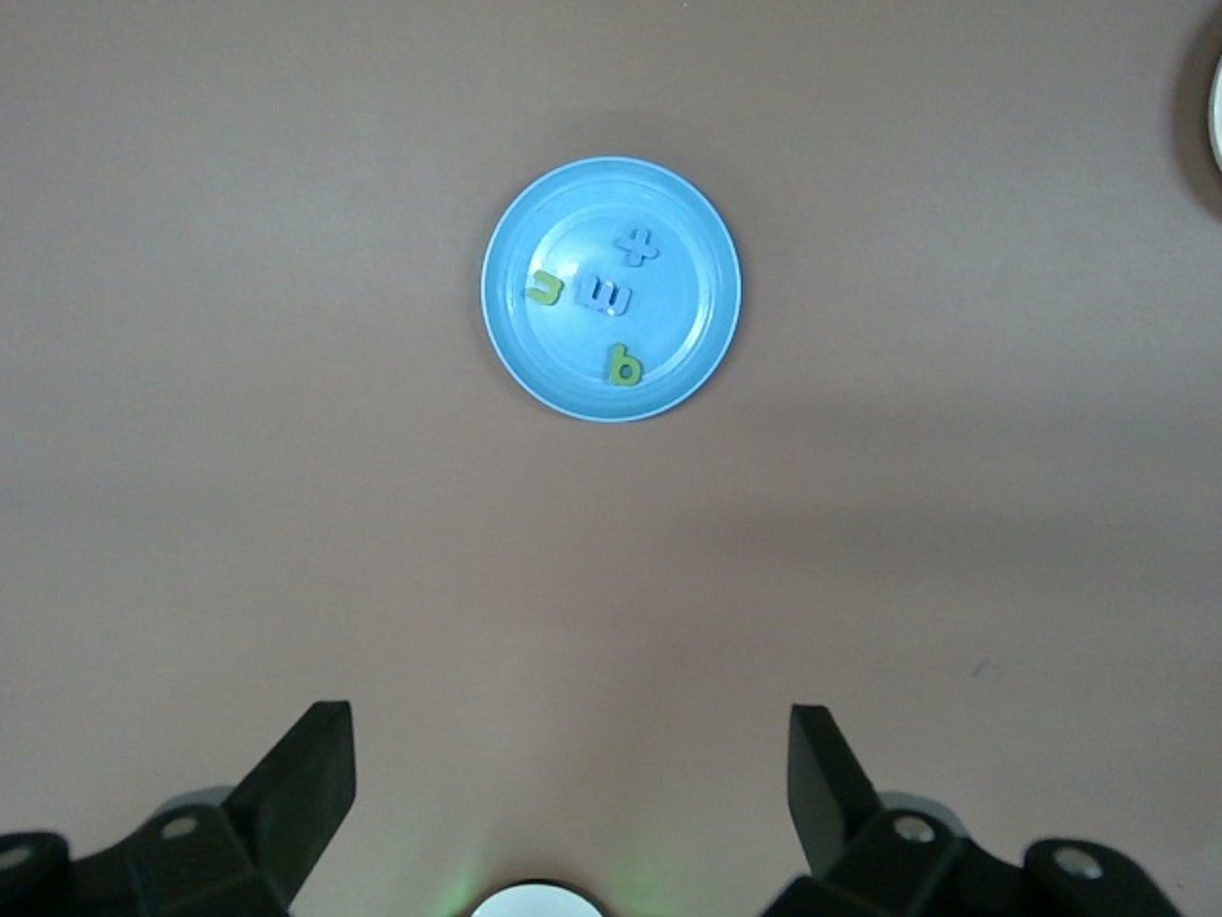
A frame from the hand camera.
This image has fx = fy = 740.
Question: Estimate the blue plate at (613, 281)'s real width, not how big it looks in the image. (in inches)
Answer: 7.8 in

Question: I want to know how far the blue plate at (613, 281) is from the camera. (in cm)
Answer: 58.6 cm

